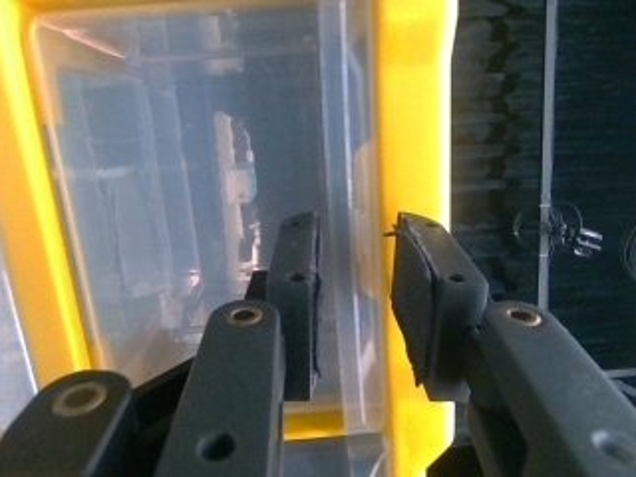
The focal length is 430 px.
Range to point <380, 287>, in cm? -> The camera is 10.1 centimetres from point <380, 287>.
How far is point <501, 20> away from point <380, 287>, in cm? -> Roughly 224.8 centimetres in a straight line.
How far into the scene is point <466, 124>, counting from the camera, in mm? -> I'd estimate 1981 millimetres.
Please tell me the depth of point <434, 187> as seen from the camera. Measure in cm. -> Somewhere near 9.5 centimetres.
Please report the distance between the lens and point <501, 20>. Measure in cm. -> That's 193.9 centimetres.
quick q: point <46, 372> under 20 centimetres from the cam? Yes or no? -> Yes
